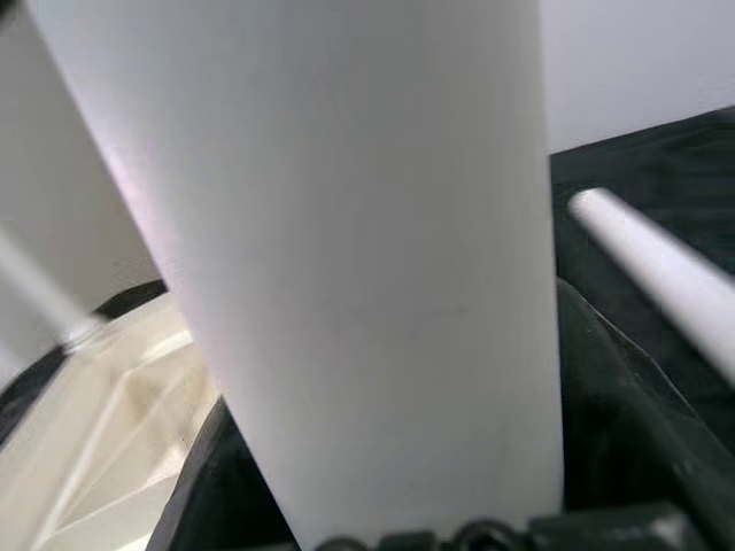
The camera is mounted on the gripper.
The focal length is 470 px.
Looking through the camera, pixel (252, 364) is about 0.062m away.
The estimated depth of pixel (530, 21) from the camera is 0.050m.
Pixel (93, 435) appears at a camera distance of 0.359m.
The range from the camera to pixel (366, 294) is 0.054m.
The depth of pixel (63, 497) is 0.317m.
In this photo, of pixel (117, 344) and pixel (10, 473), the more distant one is pixel (117, 344).
